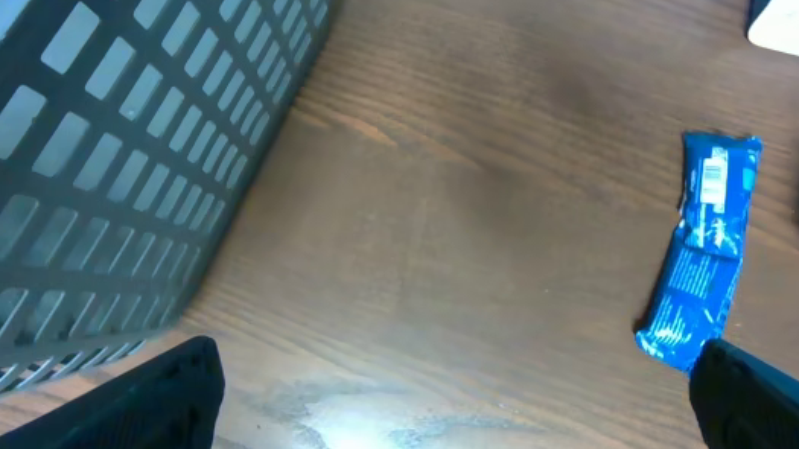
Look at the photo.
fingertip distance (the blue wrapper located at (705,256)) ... 340mm
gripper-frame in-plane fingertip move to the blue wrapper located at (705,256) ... right: 192mm, down: 138mm
